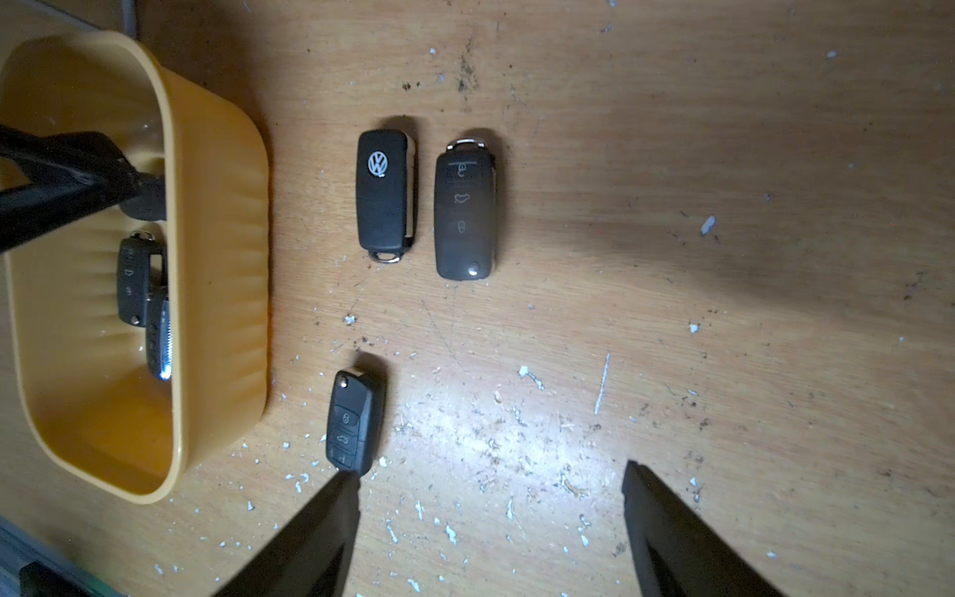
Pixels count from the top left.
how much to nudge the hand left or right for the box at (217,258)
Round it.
0.16 m left
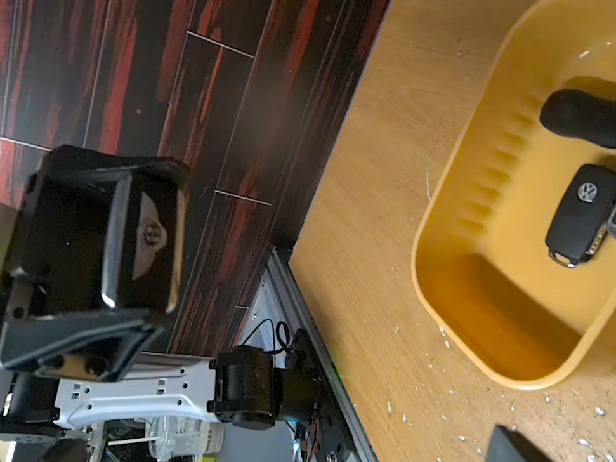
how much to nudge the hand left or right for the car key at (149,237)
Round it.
0.06 m left
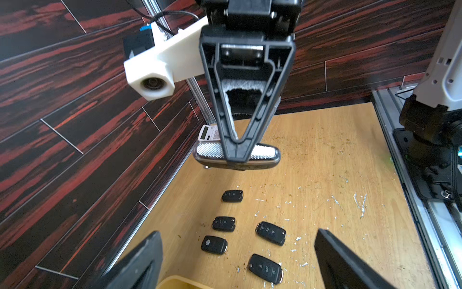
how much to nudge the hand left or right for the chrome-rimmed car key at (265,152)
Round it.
0.02 m right
